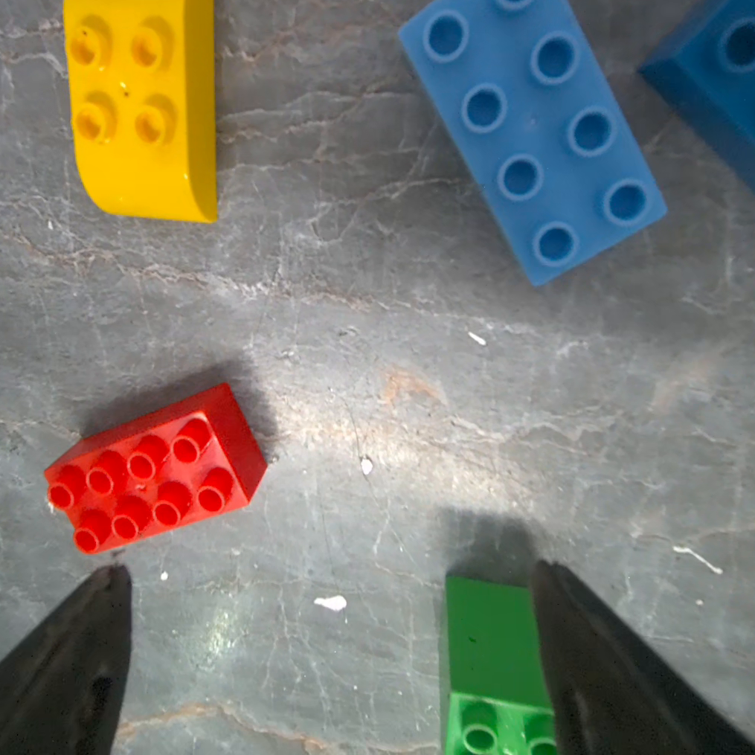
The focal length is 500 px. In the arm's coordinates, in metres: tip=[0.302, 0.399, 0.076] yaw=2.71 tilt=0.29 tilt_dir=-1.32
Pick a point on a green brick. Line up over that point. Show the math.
Green brick: pixel (493, 665)
Where the gripper would land: (375, 429)
Offset right in the picture ~ 0.036 m
Offset up in the picture ~ -0.050 m
Picture right, in the arm's axes = (cos(yaw), sin(yaw)) = (cos(2.71), sin(2.71)) = (-0.908, 0.418)
Picture up, in the arm's axes = (-sin(yaw), cos(yaw)) = (-0.418, -0.908)
Move = offset right * picture right + offset up * picture up = 0.036 * (-0.908, 0.418) + (-0.050) * (-0.418, -0.908) = (-0.012, 0.060) m
Target = tip + move = (0.302, 0.399) + (-0.012, 0.060) = (0.290, 0.459) m
Distance to move = sqrt((-0.012)**2 + 0.060**2) = 0.061 m
Already lined up (within 0.02 m)? 0.061 >= 0.02, so no
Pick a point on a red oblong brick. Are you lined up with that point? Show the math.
Red oblong brick: pixel (155, 474)
Where the gripper would land: (375, 429)
Offset right in the picture ~ -0.062 m
Offset up in the picture ~ -0.008 m
Picture right, in the arm's axes = (cos(yaw), sin(yaw)) = (cos(2.71), sin(2.71)) = (-0.908, 0.418)
Picture up, in the arm's axes = (-sin(yaw), cos(yaw)) = (-0.418, -0.908)
Move = offset right * picture right + offset up * picture up = -0.062 * (-0.908, 0.418) + (-0.008) * (-0.418, -0.908) = (0.060, -0.019) m
Target = tip + move = (0.302, 0.399) + (0.060, -0.019) = (0.362, 0.380) m
Distance to move = sqrt(0.060**2 + (-0.019)**2) = 0.063 m
Lined up (within 0.02 m)? 0.063 >= 0.02, so no
